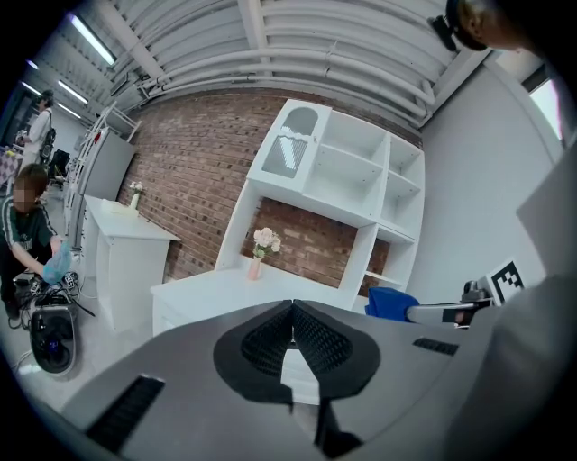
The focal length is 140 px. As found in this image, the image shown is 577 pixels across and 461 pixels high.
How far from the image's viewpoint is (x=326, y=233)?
93.6 centimetres

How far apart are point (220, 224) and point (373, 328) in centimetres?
109.2

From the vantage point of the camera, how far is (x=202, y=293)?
408 mm

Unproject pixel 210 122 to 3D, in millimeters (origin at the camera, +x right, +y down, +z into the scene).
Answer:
(-841, -1153, 1078)

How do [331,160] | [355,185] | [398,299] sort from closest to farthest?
[398,299] < [331,160] < [355,185]

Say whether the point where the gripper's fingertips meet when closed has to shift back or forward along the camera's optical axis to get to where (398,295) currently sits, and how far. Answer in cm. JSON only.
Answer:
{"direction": "forward", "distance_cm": 8.1}

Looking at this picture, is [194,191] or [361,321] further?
[194,191]

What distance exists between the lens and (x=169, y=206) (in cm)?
101.4

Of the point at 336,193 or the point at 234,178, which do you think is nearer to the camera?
the point at 336,193

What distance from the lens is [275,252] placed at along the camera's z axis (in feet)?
3.080

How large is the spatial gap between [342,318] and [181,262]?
52.30 inches

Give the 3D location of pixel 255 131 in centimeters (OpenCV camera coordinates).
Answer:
(-31.6, -90.2, 103.8)

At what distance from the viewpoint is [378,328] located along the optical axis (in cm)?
6.1

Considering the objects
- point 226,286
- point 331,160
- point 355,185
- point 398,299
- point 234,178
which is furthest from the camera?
point 234,178

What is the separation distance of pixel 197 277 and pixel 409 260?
3.429 feet

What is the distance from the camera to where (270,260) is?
36.86 inches

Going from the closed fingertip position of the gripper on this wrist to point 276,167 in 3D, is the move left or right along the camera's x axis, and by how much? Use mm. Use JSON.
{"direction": "left", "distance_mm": 84}

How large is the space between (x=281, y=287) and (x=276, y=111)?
151.4cm

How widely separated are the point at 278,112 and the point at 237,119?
1.314 feet

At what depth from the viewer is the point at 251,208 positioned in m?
0.822

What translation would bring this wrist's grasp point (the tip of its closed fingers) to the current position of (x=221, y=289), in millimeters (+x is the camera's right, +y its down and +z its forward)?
(-287, 178, 380)

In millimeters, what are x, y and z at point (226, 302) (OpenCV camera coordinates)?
(-222, 247, 417)

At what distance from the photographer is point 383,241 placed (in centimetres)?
88.8

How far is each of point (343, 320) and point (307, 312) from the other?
0.026m

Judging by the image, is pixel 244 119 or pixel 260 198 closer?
pixel 260 198

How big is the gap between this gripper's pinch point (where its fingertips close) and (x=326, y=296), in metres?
0.826

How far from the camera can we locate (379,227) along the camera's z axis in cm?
62.3
